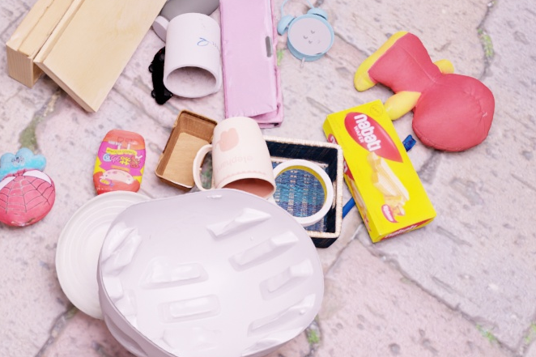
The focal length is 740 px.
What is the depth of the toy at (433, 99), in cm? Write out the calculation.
Edges: (369, 56), (485, 139)
Actual span ≈ 21.9 cm
Apparent span = sqrt((485 - 369)^2 + (139 - 56)^2) = 143 px
Depth = focal length * actual span / apparent span = 740 * 21.9 / 143 = 113.3 cm
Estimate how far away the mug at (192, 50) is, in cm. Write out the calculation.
Edges: (192, 12), (192, 98)
Actual span ≈ 13.1 cm
Apparent span = 98 - 12 = 86 px
Depth = focal length * actual span / apparent span = 740 * 13.1 / 86 = 112.7 cm
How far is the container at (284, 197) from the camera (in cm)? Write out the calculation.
Edges: (202, 183), (343, 183)
Actual span ≈ 20.6 cm
Apparent span = 343 - 202 = 141 px
Depth = focal length * actual span / apparent span = 740 * 20.6 / 141 = 108.1 cm
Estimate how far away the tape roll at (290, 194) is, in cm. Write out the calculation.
Edges: (304, 159), (305, 226)
Actual span ≈ 9.4 cm
Apparent span = sqrt((305 - 304)^2 + (226 - 159)^2) = 67 px
Depth = focal length * actual span / apparent span = 740 * 9.4 / 67 = 103.8 cm
